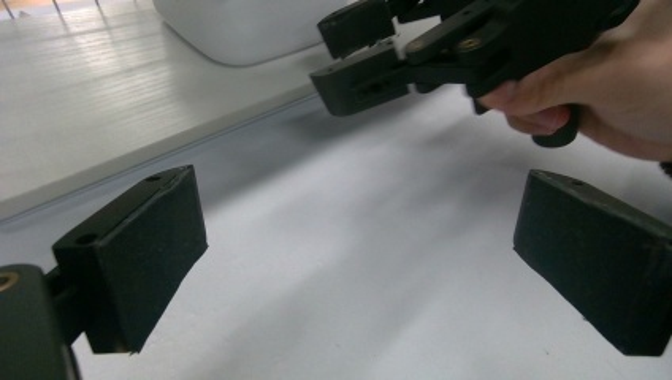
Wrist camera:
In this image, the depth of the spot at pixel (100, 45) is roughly 218 mm.
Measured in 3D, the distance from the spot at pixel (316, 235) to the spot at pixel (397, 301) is 49 mm.
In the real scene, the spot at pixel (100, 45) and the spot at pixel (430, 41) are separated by 209 mm, point to point.
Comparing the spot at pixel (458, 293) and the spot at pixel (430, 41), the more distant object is the spot at pixel (458, 293).
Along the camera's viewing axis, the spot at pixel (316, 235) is 171 mm out.
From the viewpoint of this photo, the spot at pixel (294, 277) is 155 mm away.
